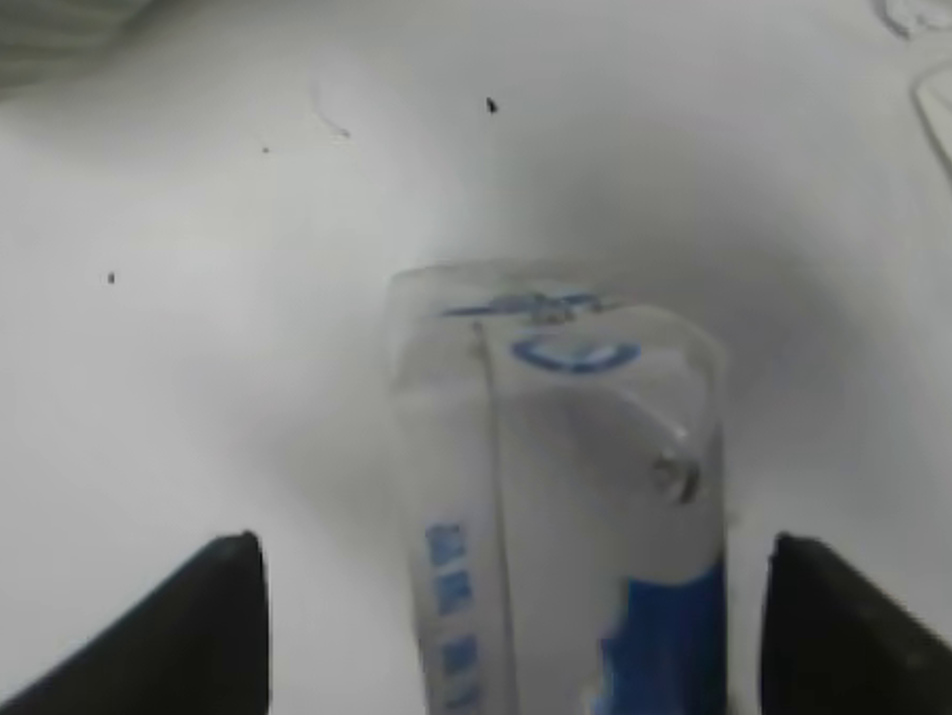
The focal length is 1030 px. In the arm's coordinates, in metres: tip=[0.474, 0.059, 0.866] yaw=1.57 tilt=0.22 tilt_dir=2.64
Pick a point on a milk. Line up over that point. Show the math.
Milk: pixel (557, 559)
Spot straight below the gripper: (518, 618)
Offset right in the image ≈ 0.003 m
Offset up in the image ≈ 0.011 m
Image right, in the arm's axes = (cos(yaw), sin(yaw)) = (cos(1.57), sin(1.57)) = (0.001, 1.000)
Image up, in the arm's axes = (-sin(yaw), cos(yaw)) = (-1.000, 0.001)
Move = offset right × image right + offset up × image up = 0.003 × (0.001, 1.000) + 0.011 × (-1.000, 0.001) = (-0.011, 0.003) m
Target = tip + move = (0.474, 0.059) + (-0.011, 0.003) = (0.463, 0.062) m
Length of the move = √((-0.011)² + 0.003²) = 0.011 m
Lined up to begin with (within 0.02 m)? 0.011 < 0.02, so yes
